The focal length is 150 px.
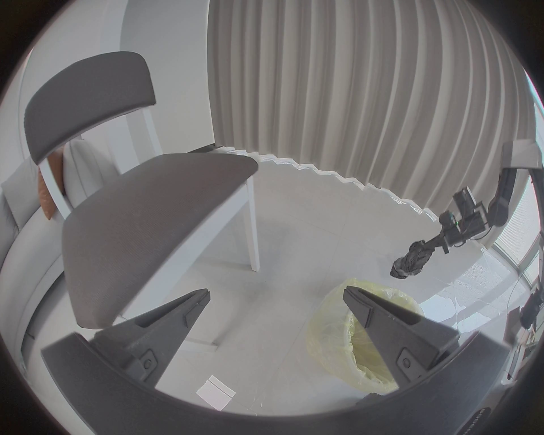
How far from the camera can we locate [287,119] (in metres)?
1.203

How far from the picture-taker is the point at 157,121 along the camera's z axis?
1067 millimetres

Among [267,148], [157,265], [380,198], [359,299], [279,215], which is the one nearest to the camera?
[359,299]

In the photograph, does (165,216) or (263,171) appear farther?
(263,171)

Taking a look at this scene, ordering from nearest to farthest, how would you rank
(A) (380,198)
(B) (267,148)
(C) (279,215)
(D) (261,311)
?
1. (D) (261,311)
2. (C) (279,215)
3. (A) (380,198)
4. (B) (267,148)

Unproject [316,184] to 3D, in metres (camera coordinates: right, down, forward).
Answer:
(0.366, -0.275, 1.137)

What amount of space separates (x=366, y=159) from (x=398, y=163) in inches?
11.35

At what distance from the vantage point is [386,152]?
91.6cm

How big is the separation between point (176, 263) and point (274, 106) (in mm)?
1522

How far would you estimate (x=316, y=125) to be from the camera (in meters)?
1.111

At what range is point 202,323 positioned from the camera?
412 mm

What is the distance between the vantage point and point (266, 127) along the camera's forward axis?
4.397 ft

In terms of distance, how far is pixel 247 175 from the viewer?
267 mm

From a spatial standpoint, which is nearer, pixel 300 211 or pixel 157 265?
pixel 157 265

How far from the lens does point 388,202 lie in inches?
38.80

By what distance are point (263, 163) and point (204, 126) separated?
3.165ft

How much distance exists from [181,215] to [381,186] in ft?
4.793

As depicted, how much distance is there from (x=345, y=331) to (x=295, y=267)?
1.233ft

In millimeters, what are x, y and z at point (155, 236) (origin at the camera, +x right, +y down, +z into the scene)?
(-129, 20, 136)

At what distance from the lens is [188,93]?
1166mm

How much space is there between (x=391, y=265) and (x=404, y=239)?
27.4cm

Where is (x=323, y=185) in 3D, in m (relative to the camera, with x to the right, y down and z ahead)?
(0.419, -0.260, 1.124)
